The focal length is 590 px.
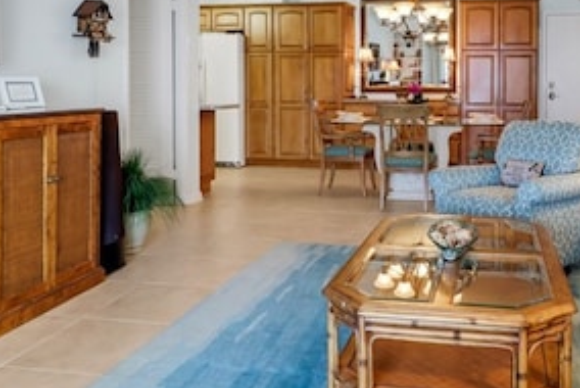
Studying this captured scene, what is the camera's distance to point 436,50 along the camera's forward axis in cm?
756

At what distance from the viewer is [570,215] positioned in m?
3.34

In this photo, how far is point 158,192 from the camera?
14.2 ft

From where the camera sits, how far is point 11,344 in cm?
306

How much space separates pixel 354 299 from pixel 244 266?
217 centimetres

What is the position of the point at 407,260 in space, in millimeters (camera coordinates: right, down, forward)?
(465, 253, 2305)

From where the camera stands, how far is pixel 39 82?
3782 mm

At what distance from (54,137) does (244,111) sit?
5072 mm

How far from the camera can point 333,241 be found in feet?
14.5

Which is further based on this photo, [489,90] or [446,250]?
[489,90]

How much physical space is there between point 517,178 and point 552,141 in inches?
13.2

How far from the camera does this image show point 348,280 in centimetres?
203

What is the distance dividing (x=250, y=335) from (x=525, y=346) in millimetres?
1520

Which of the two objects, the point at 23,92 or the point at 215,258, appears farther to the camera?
the point at 215,258

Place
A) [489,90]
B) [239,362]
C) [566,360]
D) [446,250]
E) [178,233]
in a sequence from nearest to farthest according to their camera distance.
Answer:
[566,360] → [446,250] → [239,362] → [178,233] → [489,90]

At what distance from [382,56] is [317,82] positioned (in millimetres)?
975

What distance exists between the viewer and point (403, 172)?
557 centimetres

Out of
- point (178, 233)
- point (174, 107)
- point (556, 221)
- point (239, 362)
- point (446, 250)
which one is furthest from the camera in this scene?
point (174, 107)

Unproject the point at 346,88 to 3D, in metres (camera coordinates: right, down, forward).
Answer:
(0.78, -1.43, 7.86)

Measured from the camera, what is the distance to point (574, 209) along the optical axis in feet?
11.0

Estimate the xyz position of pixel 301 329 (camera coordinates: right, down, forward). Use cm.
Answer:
(7, 63, 293)

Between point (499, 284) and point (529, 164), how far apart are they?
6.28 feet

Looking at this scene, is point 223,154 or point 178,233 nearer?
point 178,233
